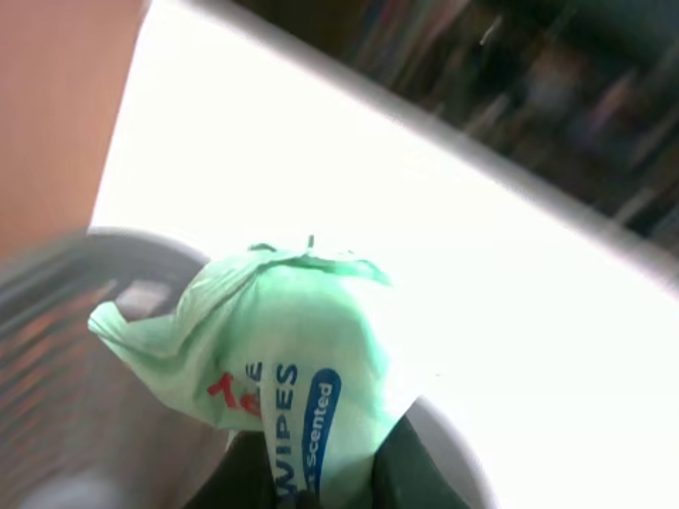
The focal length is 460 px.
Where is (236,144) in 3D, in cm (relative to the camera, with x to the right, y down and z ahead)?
(-11.0, -11.6, 48.4)

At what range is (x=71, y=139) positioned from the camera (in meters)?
0.464

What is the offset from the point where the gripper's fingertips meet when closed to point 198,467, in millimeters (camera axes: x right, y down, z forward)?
(-108, 138, 268)

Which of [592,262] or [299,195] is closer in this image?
[592,262]

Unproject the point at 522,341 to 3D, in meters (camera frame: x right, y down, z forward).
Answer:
(0.176, 0.084, 0.453)

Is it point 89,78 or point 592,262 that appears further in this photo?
point 89,78

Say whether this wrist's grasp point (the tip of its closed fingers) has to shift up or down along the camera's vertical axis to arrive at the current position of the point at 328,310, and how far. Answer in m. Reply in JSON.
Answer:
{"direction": "up", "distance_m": 0.025}

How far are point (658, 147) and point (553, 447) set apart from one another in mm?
1380

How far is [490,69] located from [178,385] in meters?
1.677

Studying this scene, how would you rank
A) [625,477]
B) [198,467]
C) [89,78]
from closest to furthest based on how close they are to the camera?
[198,467] → [89,78] → [625,477]

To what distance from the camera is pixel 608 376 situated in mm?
442

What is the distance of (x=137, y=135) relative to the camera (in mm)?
515

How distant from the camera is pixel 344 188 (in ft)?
1.523

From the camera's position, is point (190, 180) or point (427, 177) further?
point (190, 180)

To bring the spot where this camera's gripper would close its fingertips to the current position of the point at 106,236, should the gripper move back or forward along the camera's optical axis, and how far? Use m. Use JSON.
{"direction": "forward", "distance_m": 0.177}

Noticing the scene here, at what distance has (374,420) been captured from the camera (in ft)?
0.226

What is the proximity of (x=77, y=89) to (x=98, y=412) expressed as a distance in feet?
1.021

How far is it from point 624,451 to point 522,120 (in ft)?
4.314

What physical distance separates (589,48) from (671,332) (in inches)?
53.87

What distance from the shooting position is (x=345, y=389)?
0.227 ft

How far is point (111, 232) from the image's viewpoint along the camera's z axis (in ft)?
0.901

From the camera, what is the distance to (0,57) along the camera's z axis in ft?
1.174

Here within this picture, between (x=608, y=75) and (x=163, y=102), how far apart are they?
1487 millimetres

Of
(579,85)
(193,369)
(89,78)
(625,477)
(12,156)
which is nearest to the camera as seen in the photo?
(193,369)

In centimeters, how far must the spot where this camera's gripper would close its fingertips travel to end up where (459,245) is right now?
37.0

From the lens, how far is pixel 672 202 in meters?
1.527

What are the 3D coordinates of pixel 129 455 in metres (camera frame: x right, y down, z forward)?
(-0.179, 0.171, 0.379)
